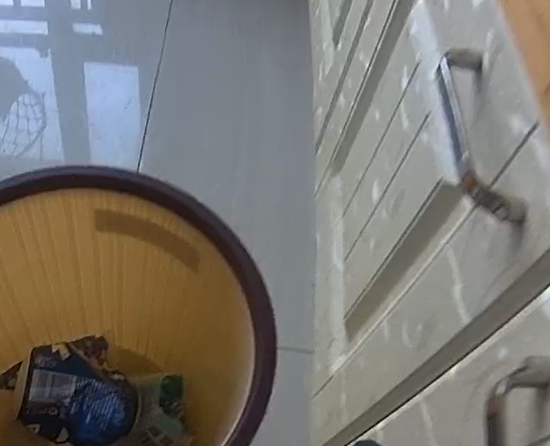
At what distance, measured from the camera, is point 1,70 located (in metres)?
0.817

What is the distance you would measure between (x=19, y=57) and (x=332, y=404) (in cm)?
67.3

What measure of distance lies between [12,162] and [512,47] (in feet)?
2.100

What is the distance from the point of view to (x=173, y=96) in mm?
841

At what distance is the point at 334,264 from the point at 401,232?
0.564 feet

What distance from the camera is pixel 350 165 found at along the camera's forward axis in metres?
0.554

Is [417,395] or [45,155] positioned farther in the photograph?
[45,155]

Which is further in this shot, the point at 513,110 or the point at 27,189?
the point at 27,189

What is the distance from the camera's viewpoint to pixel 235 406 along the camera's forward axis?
0.391 metres

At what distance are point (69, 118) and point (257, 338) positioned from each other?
530mm

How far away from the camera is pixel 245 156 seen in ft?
2.637

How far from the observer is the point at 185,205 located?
0.418 meters

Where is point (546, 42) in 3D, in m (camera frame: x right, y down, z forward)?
(0.094, -0.062, 0.190)

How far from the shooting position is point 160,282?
1.643ft

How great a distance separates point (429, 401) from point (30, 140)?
62.9cm

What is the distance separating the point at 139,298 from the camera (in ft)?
1.751

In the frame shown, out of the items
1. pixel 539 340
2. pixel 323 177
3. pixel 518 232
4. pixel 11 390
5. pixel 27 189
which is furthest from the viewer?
pixel 323 177

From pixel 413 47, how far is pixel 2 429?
19.35 inches

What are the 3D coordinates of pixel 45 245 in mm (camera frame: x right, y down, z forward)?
(-177, 16, 455)

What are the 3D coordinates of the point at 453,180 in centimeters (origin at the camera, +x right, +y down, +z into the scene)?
(9.9, -2.5, 33.3)

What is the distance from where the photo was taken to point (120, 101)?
0.820 meters

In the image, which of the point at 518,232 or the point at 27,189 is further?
the point at 27,189

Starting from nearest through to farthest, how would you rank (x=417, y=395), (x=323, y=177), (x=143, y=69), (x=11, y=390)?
(x=417, y=395)
(x=11, y=390)
(x=323, y=177)
(x=143, y=69)
